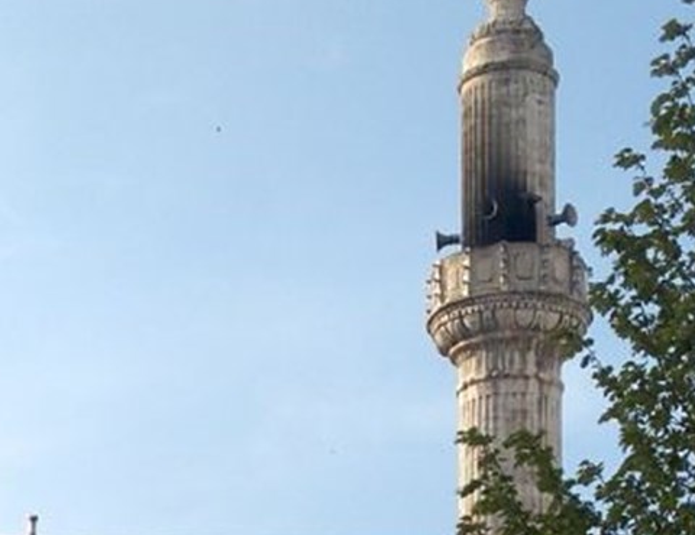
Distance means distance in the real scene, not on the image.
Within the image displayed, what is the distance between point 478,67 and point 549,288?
15.2ft

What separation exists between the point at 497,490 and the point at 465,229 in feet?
120

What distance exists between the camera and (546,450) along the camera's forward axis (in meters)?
26.2

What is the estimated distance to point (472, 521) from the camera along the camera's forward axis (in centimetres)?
2720

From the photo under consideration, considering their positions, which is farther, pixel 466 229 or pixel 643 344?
pixel 466 229

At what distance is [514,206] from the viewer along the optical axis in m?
61.9

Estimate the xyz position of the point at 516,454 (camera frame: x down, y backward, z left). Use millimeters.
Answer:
(1434, -26666, -1290)

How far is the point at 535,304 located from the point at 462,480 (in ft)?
11.6

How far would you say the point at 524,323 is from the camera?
6065 centimetres

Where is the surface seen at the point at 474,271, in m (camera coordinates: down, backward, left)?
(0.06, -61.38, -2.23)

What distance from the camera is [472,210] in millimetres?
62388

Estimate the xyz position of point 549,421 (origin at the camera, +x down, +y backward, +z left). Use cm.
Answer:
(270, -6095, -353)

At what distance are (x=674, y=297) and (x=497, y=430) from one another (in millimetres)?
35288

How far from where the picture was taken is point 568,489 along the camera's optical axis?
25.5 metres

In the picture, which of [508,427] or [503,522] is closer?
[503,522]

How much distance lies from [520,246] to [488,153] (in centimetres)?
190

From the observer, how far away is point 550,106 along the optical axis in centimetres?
6272

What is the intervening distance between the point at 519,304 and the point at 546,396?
184 cm

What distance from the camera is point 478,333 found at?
202 ft

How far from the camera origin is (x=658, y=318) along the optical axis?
84.0ft
